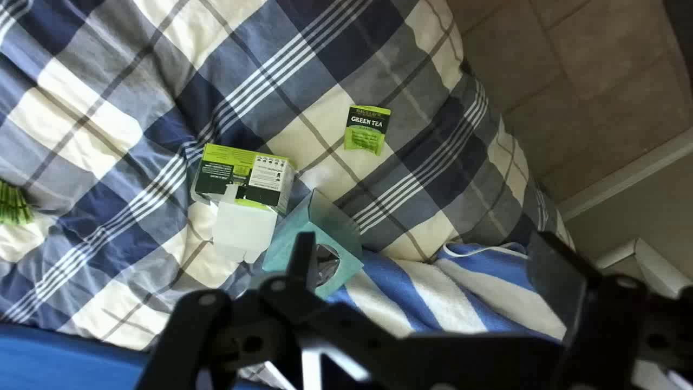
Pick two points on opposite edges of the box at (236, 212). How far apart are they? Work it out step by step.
Physical size: about 18.6 cm
Edge pixels: (228, 258), (248, 150)
Size in the image = sqrt((248 - 228)^2 + (258 - 150)^2) = 110 px
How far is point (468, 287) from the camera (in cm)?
74.2
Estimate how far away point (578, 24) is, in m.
1.268
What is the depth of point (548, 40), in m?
1.291
